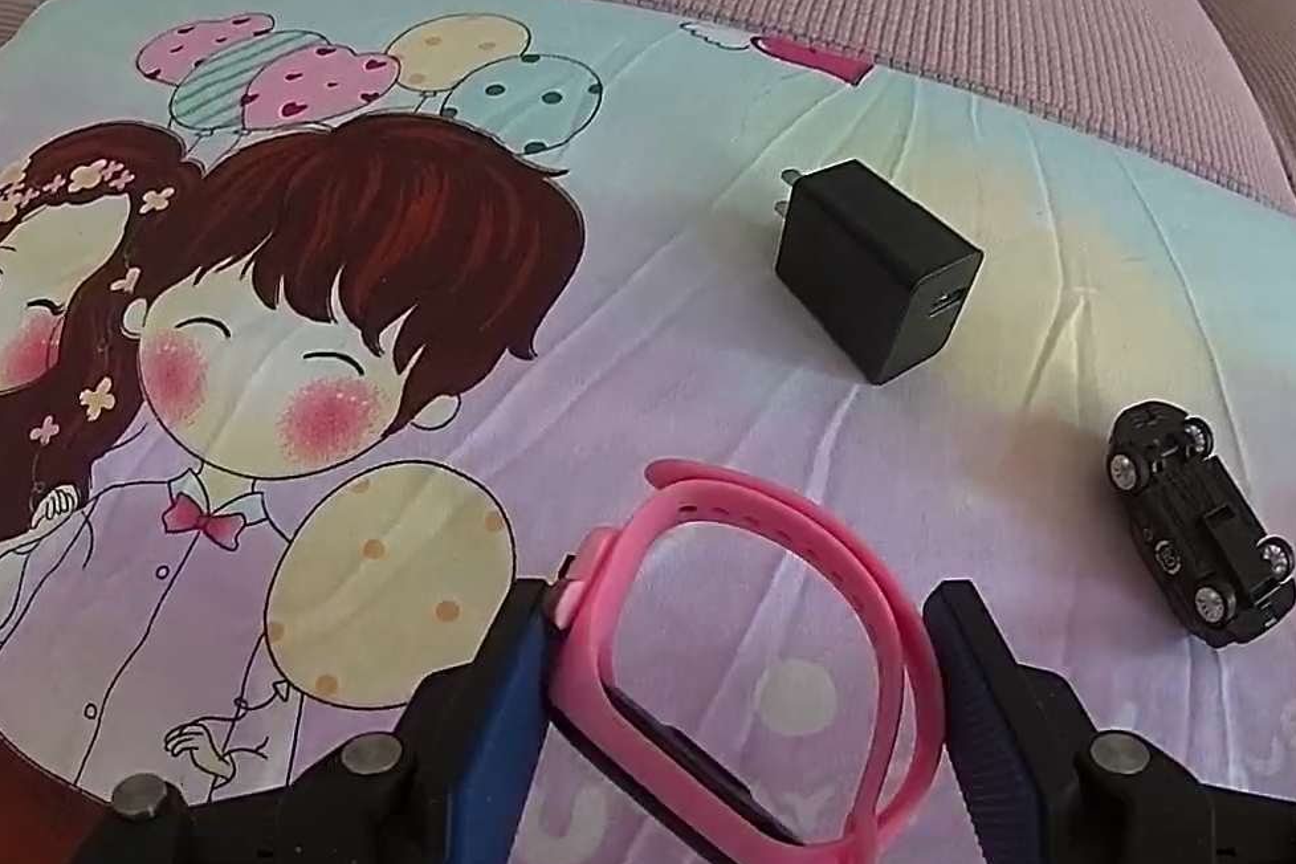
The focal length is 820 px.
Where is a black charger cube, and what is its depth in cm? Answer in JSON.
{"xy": [868, 260], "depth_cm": 21.2}
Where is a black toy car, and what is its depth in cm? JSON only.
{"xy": [1221, 570], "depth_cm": 18.5}
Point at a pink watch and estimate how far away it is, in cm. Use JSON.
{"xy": [647, 756], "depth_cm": 9.9}
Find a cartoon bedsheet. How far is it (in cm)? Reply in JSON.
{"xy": [183, 396], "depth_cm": 19.5}
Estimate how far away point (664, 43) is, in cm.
31.6
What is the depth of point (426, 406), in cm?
20.5
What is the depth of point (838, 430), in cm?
21.9
